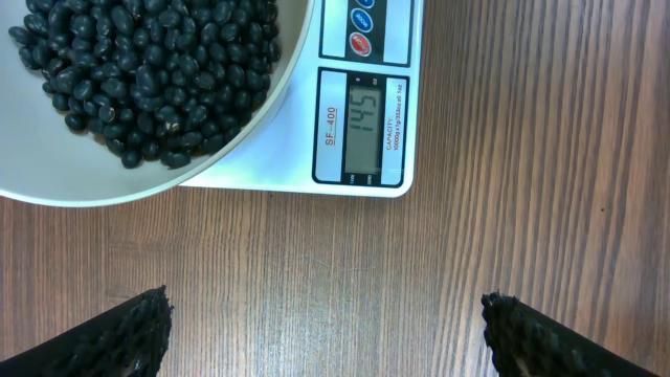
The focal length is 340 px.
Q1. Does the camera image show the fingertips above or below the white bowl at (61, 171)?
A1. below

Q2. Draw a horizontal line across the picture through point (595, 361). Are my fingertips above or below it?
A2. above

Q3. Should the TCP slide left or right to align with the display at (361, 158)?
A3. right

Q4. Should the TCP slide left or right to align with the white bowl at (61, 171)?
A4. left

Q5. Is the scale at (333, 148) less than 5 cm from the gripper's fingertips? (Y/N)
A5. N

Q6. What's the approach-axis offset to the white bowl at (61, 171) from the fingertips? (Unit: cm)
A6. around 6.3 cm

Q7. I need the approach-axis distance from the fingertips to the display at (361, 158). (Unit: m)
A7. around 0.119 m

